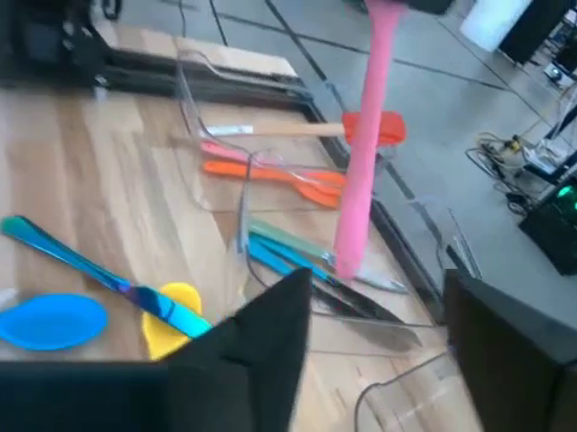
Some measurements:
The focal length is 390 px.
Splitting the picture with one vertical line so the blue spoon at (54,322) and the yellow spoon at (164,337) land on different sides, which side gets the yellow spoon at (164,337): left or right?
right
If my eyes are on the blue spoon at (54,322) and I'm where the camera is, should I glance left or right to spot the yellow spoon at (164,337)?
right
